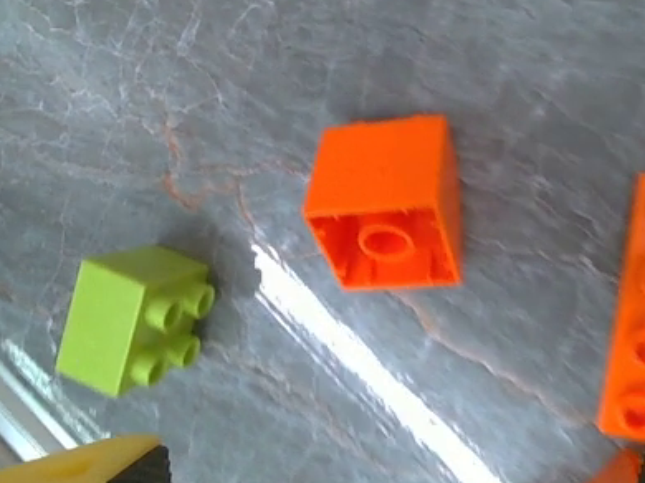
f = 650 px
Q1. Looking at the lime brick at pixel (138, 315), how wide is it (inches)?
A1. 1.5 inches.

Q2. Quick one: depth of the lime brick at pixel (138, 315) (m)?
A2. 0.158 metres.

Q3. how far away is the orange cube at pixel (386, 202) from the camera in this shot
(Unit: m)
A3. 0.141 metres.

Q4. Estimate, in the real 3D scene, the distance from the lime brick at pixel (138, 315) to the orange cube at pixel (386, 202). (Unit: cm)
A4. 6.9 centimetres.

